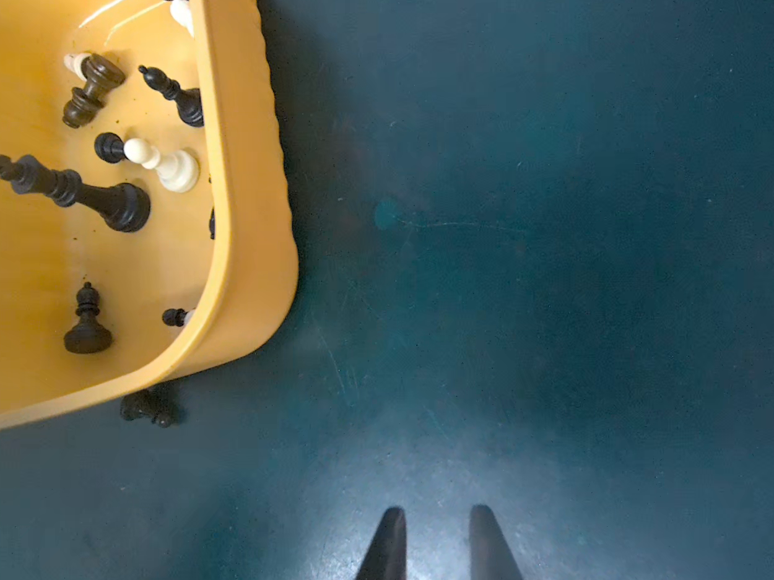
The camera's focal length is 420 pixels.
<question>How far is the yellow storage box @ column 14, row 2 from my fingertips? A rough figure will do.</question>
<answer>34cm</answer>
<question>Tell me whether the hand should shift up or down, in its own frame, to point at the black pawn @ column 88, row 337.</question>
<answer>down</answer>
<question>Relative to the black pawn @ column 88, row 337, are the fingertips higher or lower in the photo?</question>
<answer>lower</answer>
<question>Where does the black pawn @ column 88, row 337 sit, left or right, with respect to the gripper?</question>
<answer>left</answer>
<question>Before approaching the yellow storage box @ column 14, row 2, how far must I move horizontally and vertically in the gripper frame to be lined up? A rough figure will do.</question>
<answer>left: 24cm and up: 12cm</answer>
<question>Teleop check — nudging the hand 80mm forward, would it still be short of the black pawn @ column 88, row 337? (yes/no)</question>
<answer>yes</answer>
